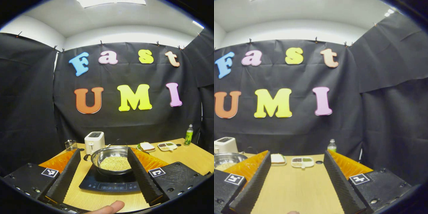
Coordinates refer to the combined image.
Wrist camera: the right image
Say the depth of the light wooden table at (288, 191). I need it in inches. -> roughly 13.0 in
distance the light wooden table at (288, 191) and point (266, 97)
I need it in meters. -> roughly 0.883 m
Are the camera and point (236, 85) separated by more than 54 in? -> nope
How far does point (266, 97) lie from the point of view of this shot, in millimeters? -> roughly 909 mm
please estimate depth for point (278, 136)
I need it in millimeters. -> roughly 868 mm
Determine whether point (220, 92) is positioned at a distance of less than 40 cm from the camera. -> nope
